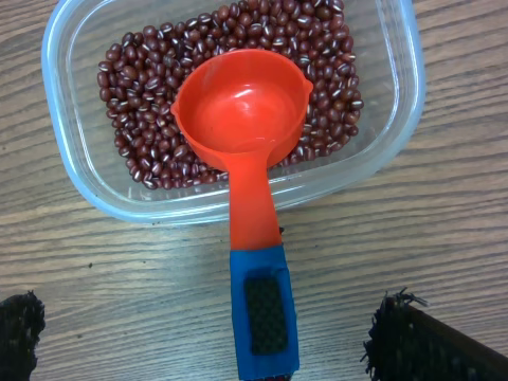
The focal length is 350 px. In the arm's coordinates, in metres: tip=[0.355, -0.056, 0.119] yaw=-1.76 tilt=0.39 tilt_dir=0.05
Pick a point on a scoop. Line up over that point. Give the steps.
Scoop: pixel (240, 105)
Where the gripper would land: (220, 272)
Offset right in the picture ≈ 0.006 m
Offset up in the picture ≈ 0.074 m
Picture right, in the arm's axes = (cos(yaw), sin(yaw)) = (cos(-1.76), sin(-1.76)) = (-0.188, -0.982)
Picture up, in the arm's axes = (-sin(yaw), cos(yaw)) = (0.982, -0.188)
Move = offset right * picture right + offset up * picture up = 0.006 * (-0.188, -0.982) + 0.074 * (0.982, -0.188) = (0.072, -0.020) m
New position = tip + move = (0.355, -0.056) + (0.072, -0.020) = (0.427, -0.076) m
Distance to move = sqrt(0.072^2 + (-0.020)^2) = 0.075 m
Lined up before the move (within 0.02 m)? 0.075 >= 0.02, so no
